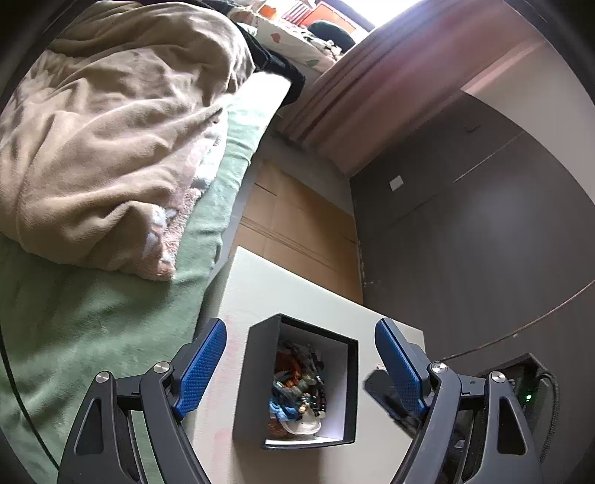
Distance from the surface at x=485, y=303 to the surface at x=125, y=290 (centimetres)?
91.2
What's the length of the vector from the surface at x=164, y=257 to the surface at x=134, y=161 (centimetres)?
10.6
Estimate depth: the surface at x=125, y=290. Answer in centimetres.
16.1
